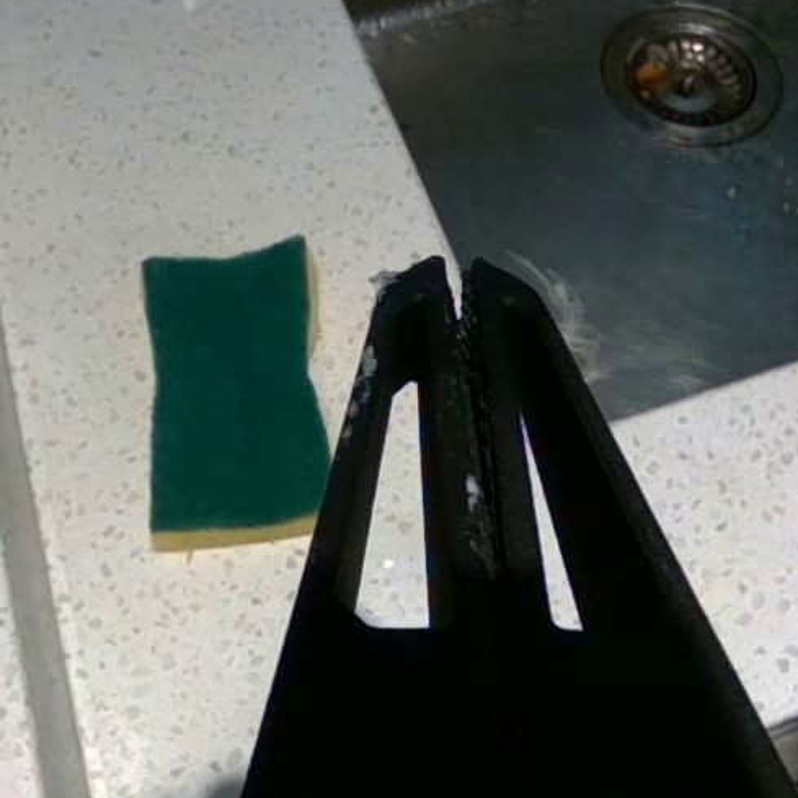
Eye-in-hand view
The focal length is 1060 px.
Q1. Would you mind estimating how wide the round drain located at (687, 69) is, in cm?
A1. That'd be about 11.9cm.

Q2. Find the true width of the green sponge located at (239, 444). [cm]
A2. About 5.2cm across.

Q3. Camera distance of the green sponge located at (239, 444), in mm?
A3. The green sponge located at (239, 444) sits about 329mm away.

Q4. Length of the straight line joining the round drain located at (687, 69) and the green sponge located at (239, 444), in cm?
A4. Close to 50.4cm.

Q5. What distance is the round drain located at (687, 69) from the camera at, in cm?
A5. About 70.7cm from the camera.

